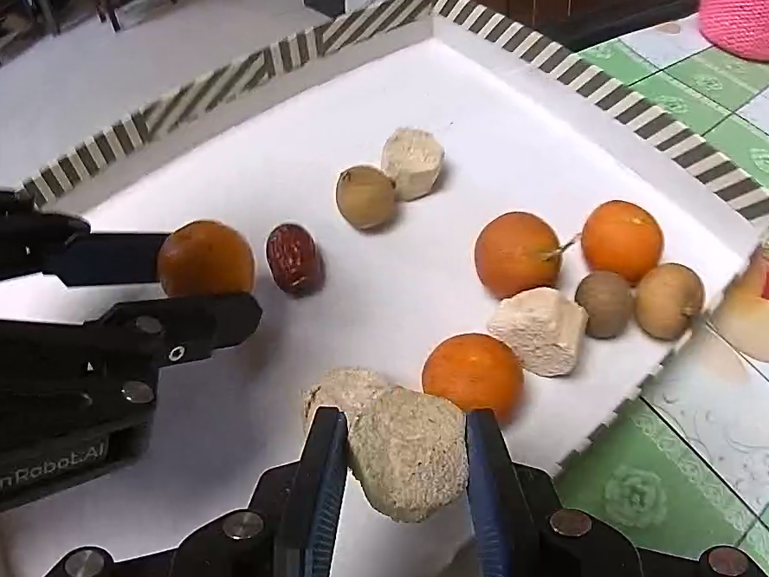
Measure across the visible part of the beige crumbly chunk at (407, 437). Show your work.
Actual span ≈ 3.0 cm
Edge pixels: (405, 388), (413, 522)
Apparent span = sqrt((413 - 405)^2 + (522 - 388)^2) = 134 px
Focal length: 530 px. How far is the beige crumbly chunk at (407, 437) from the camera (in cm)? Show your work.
Depth = focal length * actual span / apparent span = 530 * 3.0 / 134 = 11.9 cm
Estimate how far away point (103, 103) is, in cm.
185.8
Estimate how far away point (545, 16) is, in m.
1.30
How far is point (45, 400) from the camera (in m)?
0.09
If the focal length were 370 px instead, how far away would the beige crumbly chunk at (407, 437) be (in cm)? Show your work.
Depth = focal length * actual span / apparent span = 370 * 3.0 / 134 = 8.3 cm
